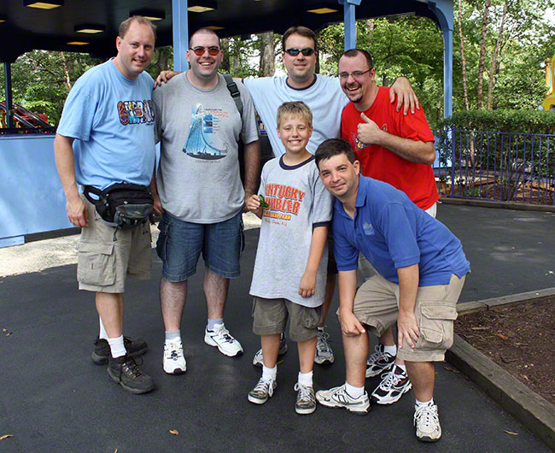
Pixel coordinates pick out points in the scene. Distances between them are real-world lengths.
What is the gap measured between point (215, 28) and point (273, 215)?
1321 cm

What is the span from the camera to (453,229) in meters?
7.82

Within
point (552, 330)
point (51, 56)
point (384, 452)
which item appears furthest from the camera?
point (51, 56)

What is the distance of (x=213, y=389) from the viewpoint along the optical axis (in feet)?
10.6

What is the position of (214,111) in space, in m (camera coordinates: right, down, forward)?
(-0.37, -0.68, 3.31)

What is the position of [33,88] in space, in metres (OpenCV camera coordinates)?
(-9.37, -5.30, 21.36)

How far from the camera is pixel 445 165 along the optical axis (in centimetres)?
1150

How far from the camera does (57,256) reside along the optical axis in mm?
6352

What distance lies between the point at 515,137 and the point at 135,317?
8803mm

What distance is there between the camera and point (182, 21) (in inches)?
321

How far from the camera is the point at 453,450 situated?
103 inches

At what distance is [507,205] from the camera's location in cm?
947

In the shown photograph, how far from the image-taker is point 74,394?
10.4 ft

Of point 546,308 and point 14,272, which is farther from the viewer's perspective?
point 14,272

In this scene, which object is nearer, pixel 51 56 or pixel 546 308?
pixel 546 308

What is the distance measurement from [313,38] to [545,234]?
5.54 m

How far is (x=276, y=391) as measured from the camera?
3203 mm

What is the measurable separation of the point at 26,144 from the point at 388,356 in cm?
546

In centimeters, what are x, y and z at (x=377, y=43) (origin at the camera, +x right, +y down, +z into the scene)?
(340, -620, 1883)

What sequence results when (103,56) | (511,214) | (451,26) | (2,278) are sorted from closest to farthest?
(2,278)
(511,214)
(451,26)
(103,56)

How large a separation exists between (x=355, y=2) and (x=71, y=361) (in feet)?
31.2

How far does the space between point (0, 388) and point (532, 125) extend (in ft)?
34.0

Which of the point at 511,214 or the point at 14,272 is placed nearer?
the point at 14,272
